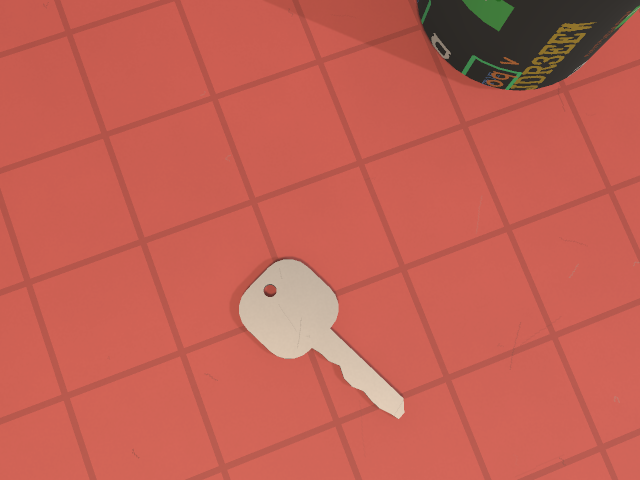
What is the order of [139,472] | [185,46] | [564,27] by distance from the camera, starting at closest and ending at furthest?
[564,27] → [139,472] → [185,46]

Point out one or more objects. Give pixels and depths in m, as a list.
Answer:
- key (308,327): 0.236 m

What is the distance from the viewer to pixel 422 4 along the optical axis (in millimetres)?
246

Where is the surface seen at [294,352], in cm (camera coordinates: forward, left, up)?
(23.5, 0.8, -3.4)

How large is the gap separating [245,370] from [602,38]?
14.1 centimetres

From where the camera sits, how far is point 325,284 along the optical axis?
0.239 metres

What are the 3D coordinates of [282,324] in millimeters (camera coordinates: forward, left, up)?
(236, 11, -25)

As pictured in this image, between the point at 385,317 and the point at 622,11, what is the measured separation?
0.355 ft

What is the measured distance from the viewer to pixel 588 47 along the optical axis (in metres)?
0.222

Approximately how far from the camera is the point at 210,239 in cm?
24.2

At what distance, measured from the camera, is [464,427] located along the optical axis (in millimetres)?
237

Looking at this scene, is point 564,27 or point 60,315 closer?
point 564,27

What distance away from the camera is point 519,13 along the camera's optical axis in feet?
0.666

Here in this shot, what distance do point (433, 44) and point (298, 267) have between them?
83 mm

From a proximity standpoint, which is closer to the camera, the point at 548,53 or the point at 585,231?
the point at 548,53

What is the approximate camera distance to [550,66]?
23.1cm

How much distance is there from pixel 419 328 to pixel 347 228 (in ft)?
0.125

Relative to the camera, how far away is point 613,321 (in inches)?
9.63
